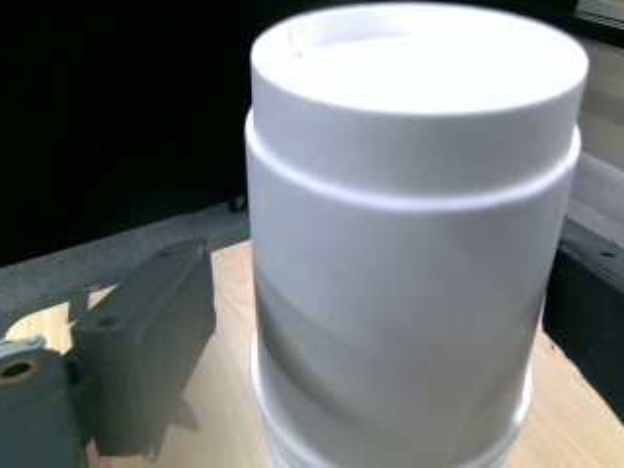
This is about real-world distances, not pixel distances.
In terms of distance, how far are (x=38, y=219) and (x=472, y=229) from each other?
1.28 metres

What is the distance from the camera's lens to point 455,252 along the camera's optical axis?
6.2cm

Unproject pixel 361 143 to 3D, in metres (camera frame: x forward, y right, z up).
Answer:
(0.057, 0.007, 0.012)

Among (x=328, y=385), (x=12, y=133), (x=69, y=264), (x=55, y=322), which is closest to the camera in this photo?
(x=328, y=385)

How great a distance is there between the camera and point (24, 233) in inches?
44.52

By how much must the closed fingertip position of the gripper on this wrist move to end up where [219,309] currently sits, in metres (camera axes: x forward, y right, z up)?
(0.369, -0.119, -0.077)

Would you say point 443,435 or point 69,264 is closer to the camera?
point 443,435

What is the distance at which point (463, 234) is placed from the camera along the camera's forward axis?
6.1cm

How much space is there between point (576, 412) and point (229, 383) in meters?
0.32

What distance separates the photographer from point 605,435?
0.34 meters

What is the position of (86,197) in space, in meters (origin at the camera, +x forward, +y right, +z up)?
(1.137, -0.582, 0.094)

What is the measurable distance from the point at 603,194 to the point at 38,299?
1966mm

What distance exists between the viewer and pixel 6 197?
1067mm

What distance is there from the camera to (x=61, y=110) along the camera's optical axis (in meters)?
1.00

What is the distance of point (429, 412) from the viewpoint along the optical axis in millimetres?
81

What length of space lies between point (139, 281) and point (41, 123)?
1.12 m

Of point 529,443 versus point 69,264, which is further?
point 69,264

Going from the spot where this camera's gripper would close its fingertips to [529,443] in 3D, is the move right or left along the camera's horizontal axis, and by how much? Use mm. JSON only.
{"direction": "right", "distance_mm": 167}

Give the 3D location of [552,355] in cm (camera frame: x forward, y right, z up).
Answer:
(40.2, 23.9, -12.1)

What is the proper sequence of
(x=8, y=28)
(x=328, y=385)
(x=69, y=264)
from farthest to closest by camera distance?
(x=69, y=264), (x=8, y=28), (x=328, y=385)

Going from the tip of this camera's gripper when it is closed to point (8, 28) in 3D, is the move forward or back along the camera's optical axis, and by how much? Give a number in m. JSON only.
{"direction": "forward", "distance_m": 0.771}

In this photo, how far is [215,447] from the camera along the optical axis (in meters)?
0.36

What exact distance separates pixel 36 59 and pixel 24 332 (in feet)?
2.27

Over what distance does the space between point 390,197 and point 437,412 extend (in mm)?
50

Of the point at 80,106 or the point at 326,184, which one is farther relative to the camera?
the point at 80,106

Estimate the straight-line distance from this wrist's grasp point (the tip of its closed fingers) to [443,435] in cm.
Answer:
4.7

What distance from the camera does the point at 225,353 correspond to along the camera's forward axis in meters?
0.44
